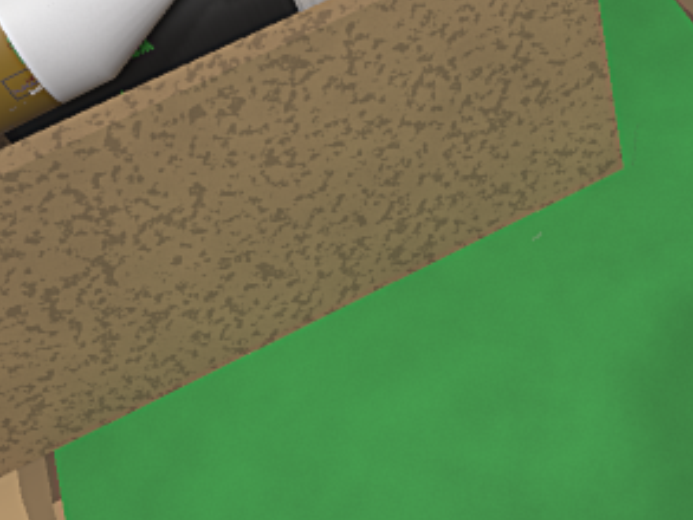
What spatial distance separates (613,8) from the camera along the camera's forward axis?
465mm

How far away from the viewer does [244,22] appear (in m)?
0.449

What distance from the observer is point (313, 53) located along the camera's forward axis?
33.0 cm

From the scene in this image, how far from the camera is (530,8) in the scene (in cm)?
34.6
